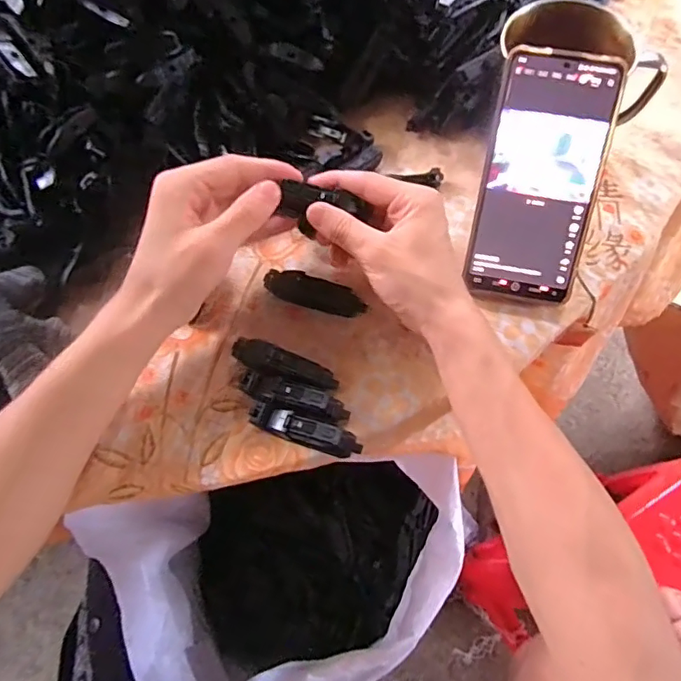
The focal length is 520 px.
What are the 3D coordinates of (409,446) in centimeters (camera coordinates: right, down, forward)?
(5.2, 8.0, 39.5)

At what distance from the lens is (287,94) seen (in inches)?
17.07

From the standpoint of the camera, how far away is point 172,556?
22.09 inches

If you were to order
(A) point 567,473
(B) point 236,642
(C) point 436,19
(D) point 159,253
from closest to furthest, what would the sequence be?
(A) point 567,473 → (D) point 159,253 → (C) point 436,19 → (B) point 236,642

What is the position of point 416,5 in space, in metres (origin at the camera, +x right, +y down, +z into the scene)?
(0.060, -0.265, 0.408)

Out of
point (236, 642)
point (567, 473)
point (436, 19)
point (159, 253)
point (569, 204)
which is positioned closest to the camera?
point (567, 473)

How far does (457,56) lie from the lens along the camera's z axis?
43.0 cm

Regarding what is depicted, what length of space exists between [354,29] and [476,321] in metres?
0.268

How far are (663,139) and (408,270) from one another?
0.280 metres

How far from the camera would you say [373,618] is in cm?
52.1

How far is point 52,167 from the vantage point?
1.261 ft

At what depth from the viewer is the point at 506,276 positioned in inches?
14.81

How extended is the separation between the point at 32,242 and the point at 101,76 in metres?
0.136

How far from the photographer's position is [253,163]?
337 millimetres

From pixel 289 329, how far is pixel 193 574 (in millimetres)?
348

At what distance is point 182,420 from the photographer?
368 millimetres

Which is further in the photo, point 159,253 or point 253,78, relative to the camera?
point 253,78

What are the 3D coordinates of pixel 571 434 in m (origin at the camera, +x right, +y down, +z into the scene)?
(0.493, 0.199, 1.099)

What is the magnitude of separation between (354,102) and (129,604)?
0.454 metres

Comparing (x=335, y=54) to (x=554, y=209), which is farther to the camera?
(x=335, y=54)

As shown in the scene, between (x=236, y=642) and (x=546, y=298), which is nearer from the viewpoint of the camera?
(x=546, y=298)

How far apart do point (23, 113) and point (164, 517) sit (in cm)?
39.7

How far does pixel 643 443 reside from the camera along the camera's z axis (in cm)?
106.5
